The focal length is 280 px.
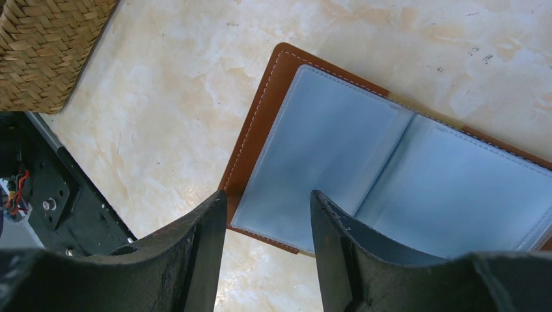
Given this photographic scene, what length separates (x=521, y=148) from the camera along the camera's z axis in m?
0.128

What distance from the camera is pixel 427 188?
132 millimetres

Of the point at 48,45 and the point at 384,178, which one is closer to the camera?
the point at 384,178

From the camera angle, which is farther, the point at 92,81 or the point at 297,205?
the point at 92,81

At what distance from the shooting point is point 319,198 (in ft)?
0.424

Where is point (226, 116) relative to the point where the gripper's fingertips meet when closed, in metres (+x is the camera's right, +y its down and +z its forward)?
(-0.030, -0.049, 0.046)

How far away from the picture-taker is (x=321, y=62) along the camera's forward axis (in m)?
0.135

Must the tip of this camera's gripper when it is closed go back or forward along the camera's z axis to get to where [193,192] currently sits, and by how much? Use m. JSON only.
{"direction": "forward", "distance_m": 0.070}

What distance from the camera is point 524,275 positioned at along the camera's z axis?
0.105 ft

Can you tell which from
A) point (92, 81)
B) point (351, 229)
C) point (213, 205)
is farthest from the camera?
point (92, 81)

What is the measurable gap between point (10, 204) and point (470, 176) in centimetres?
43.0

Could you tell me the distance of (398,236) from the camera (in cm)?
14.1

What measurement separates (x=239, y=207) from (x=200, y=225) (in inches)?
2.23

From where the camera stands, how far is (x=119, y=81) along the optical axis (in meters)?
0.237

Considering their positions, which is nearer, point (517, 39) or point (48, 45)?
point (517, 39)

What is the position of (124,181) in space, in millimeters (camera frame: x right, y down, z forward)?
(-137, 21, 252)

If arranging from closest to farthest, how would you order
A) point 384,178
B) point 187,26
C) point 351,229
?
point 351,229, point 384,178, point 187,26

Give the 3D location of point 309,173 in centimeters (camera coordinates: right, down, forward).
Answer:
(1.7, 0.8, 14.4)

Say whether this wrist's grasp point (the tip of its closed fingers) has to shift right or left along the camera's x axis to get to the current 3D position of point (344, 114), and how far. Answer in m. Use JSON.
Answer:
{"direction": "right", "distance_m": 0.036}

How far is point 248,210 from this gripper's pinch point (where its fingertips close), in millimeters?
14

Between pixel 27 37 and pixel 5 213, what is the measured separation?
0.267m

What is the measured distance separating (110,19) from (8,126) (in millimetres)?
175

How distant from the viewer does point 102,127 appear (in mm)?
255

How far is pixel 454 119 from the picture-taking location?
0.451 feet

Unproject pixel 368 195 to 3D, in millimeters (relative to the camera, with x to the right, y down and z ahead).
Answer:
(48, 20, 146)

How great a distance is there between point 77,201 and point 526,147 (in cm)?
35.8

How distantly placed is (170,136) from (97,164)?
10.2cm
